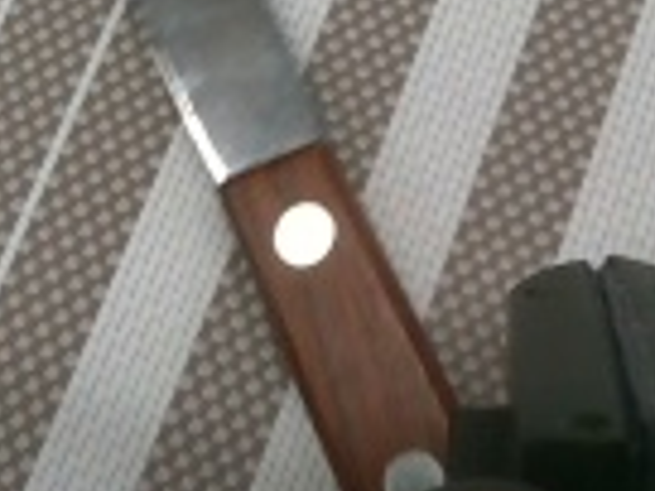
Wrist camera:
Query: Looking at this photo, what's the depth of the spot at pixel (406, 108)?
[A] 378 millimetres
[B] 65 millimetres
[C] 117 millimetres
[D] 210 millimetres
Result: [C]
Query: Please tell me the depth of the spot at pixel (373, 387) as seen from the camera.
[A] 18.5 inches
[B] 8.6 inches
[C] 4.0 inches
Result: [C]
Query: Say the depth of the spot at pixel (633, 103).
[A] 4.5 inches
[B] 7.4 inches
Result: [A]
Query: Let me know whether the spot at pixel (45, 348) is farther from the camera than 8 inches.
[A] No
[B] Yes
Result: [A]
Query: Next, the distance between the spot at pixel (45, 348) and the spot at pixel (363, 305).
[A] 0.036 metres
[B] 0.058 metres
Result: [A]
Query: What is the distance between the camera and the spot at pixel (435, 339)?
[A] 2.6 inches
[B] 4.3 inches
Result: [B]
